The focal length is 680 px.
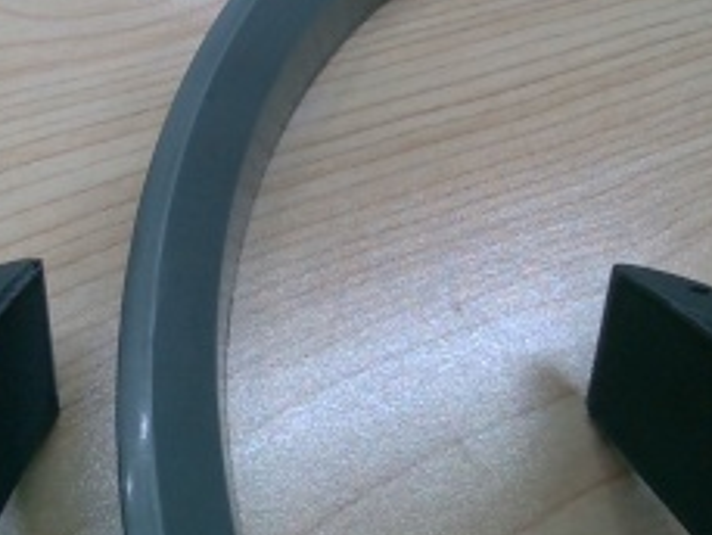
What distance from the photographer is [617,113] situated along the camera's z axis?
0.455 ft

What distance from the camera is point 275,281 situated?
4.41 inches

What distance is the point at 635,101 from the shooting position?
0.461 ft

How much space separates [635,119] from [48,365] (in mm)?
116

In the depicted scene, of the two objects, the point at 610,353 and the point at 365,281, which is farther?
the point at 365,281

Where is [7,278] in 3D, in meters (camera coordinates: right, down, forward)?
(-0.043, 0.001, 0.078)

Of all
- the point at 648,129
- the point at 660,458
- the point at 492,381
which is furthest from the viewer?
the point at 648,129

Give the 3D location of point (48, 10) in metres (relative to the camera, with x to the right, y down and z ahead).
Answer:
(-0.065, -0.054, 0.135)

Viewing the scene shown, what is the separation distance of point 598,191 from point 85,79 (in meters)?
0.099

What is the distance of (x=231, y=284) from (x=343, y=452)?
30 millimetres

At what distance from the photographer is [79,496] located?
0.301ft

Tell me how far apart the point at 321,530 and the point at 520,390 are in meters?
0.038

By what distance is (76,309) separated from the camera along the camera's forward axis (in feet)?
0.344

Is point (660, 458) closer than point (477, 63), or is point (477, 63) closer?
point (660, 458)

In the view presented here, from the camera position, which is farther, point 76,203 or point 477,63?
point 477,63

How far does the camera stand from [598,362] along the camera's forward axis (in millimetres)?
101

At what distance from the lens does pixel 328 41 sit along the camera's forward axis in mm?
132

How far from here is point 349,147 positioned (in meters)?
0.127

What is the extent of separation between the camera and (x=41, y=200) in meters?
0.114

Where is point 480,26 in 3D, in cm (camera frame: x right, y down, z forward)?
(2.5, -5.0, 14.6)

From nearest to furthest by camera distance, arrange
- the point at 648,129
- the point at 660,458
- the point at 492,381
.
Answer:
the point at 660,458 → the point at 492,381 → the point at 648,129

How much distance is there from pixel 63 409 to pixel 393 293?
0.055 m

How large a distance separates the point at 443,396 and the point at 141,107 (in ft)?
0.252
